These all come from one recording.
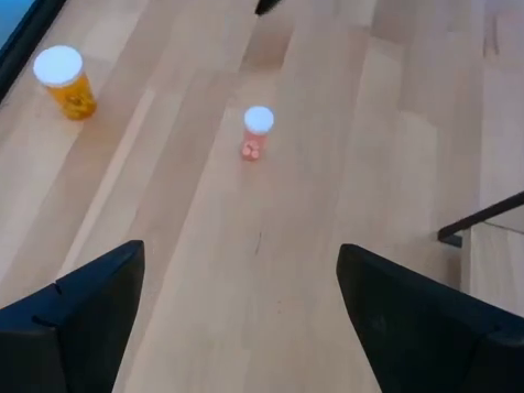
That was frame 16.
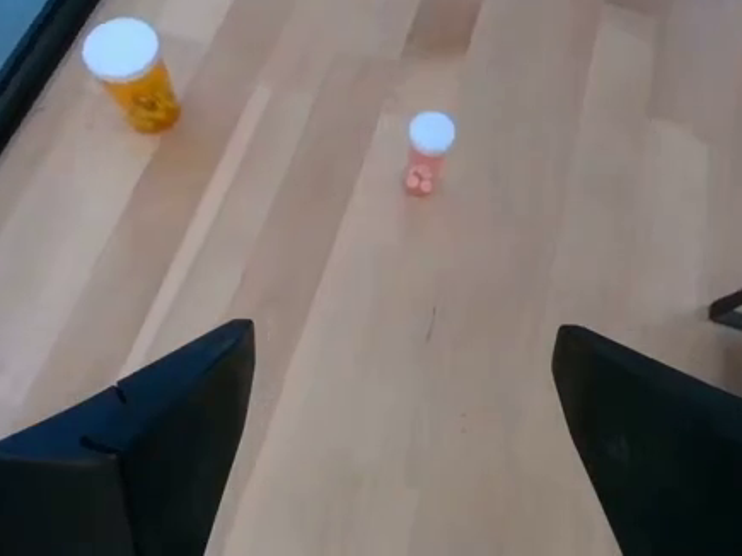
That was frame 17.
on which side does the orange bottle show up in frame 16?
left
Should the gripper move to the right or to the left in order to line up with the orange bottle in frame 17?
left
